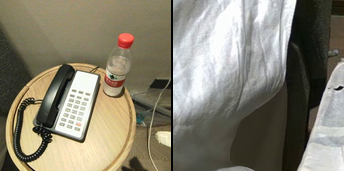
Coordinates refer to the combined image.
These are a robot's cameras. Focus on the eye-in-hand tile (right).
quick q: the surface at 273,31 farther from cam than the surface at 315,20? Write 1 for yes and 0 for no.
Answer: 0
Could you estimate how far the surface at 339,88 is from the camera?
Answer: 10.9 cm
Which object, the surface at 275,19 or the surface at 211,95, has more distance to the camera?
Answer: the surface at 275,19
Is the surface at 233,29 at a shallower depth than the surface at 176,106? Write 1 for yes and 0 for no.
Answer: 0
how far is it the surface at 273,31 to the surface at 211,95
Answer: 7.0 cm
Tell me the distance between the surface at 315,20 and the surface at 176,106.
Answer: 36.1 cm
